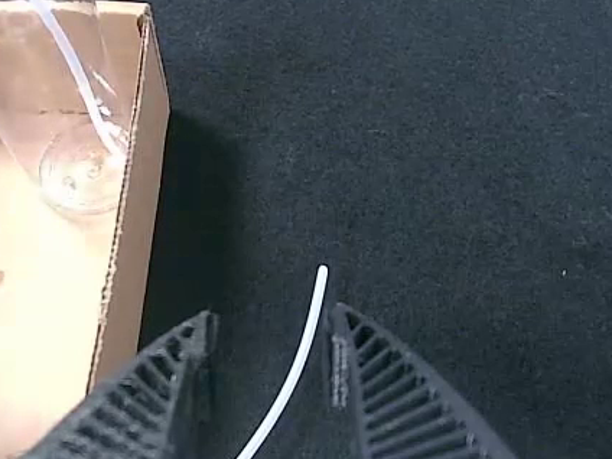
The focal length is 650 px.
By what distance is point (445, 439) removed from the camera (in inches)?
4.03

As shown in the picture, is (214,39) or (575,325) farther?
(214,39)

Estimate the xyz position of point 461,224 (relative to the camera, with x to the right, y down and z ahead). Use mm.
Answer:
(53, -2, 228)

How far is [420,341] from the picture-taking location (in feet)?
0.68

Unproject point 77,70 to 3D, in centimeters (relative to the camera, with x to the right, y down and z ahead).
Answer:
(-6.0, -4.2, 17.0)

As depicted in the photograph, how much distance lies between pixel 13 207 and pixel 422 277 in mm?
146

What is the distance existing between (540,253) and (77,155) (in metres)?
0.15

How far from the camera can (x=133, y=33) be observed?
8.13 inches

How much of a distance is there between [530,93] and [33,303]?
19.5 centimetres

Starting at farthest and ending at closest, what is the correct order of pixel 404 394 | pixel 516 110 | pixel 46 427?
pixel 516 110, pixel 46 427, pixel 404 394

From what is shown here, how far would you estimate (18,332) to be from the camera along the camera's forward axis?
210 mm

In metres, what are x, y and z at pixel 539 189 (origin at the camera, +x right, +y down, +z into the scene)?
(0.082, -0.014, 0.234)

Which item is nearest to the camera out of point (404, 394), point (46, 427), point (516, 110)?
point (404, 394)

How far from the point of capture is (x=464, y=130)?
0.808 ft

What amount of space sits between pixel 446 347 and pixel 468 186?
60 millimetres

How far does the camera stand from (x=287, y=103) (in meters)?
0.25

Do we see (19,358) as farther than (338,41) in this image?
No

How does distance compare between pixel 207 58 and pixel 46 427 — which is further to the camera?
pixel 207 58

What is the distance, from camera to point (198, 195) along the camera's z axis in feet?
0.77

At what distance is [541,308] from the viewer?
0.699ft

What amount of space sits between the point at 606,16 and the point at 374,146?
114mm

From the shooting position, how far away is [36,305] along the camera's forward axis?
0.21m
